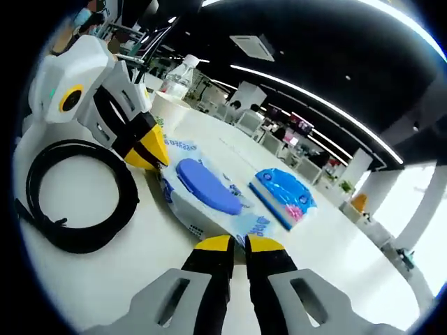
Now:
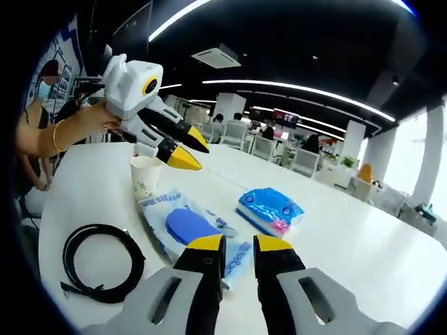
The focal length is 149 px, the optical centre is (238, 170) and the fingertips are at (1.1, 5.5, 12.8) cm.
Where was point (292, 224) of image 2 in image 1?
[308, 213]
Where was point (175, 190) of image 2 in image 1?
[191, 142]
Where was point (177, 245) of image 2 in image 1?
[187, 194]
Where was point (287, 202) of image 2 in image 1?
[305, 190]
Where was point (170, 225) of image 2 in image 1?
[182, 171]
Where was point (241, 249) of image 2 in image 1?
[259, 222]
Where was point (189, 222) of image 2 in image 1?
[202, 176]
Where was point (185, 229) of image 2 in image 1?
[198, 181]
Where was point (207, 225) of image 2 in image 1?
[221, 186]
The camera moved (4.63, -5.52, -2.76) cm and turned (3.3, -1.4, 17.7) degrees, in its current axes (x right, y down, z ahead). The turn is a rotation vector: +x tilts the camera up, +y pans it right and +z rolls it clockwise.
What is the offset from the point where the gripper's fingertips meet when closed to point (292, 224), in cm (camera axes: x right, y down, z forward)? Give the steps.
In image 1: (308, 213)
Lens distortion: too large to triangulate
Estimated depth ≈ 27.3 cm
Right of the camera ≈ 11.0 cm
Down from the camera ≈ 10.9 cm
From the fingertips = (right, down, depth) − fingertips = (11.0, 10.9, 27.3) − (1.1, 5.5, 12.8) = (9.9, 5.4, 14.5) cm
Between the fingers? no
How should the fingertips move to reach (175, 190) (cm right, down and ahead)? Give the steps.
In image 1: (191, 142)
Lens distortion: too large to triangulate
Estimated depth ≈ 30.5 cm
Right of the camera ≈ -13.7 cm
Down from the camera ≈ 4.5 cm
From the fingertips = (right, down, depth) − fingertips = (-13.7, 4.5, 30.5) − (1.1, 5.5, 12.8) = (-14.8, -1.0, 17.7) cm
Between the fingers? no
